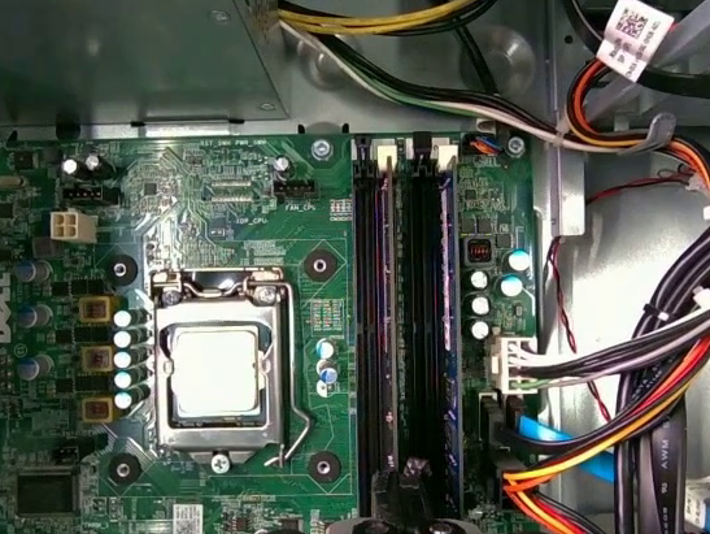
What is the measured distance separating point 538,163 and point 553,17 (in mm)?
58

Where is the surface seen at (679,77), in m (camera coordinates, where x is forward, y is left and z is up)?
(0.130, -0.083, 0.048)

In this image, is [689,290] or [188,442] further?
[188,442]

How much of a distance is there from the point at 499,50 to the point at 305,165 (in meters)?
0.091

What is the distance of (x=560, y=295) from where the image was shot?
191 millimetres

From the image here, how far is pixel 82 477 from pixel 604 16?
26.7 centimetres

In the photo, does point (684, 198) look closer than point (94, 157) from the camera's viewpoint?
No

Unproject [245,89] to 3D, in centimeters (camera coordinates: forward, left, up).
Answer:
(17.8, 3.7, 6.0)

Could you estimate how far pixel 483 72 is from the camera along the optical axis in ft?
0.670

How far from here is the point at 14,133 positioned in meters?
0.207

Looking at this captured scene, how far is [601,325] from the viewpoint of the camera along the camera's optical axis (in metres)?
0.205

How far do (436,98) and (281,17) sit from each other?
0.063 meters

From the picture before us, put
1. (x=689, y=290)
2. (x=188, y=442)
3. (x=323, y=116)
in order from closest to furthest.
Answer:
1. (x=689, y=290)
2. (x=188, y=442)
3. (x=323, y=116)

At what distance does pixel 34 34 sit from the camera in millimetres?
139

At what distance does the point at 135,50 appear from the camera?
149mm

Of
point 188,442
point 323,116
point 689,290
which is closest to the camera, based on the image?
point 689,290

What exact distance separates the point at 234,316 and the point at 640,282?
6.42 inches

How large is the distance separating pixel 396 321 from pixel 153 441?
0.102 m

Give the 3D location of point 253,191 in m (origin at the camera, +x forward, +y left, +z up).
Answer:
(0.197, 0.038, 0.028)

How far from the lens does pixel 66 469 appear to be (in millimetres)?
191

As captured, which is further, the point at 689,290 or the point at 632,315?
the point at 632,315

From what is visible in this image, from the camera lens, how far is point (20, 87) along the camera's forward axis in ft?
0.566

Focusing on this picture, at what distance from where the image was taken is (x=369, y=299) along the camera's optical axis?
7.47 inches
